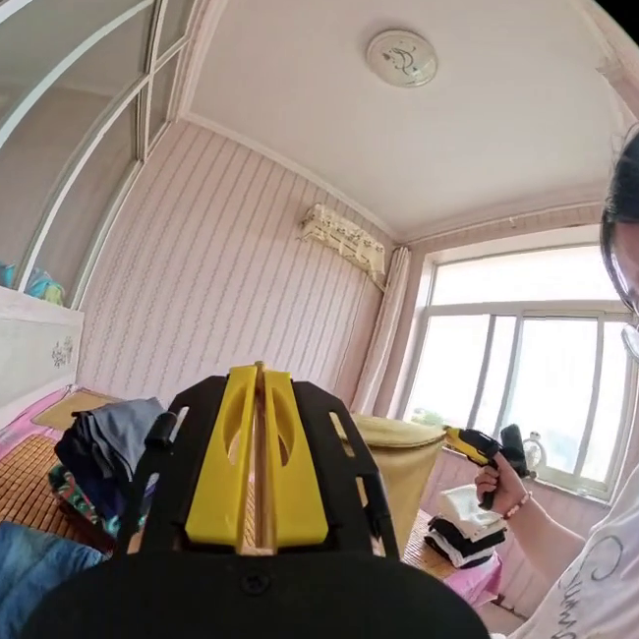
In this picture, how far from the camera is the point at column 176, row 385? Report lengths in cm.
214.8
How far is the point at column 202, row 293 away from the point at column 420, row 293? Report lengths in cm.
245.3
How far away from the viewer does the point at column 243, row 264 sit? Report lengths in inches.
98.8
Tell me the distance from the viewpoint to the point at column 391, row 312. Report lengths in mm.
3284
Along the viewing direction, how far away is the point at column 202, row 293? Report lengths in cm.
230.5
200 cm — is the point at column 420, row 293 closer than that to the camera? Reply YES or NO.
NO
